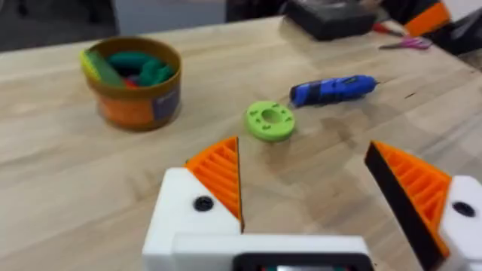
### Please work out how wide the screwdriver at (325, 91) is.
5.1 cm

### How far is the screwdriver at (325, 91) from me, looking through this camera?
54.3 cm

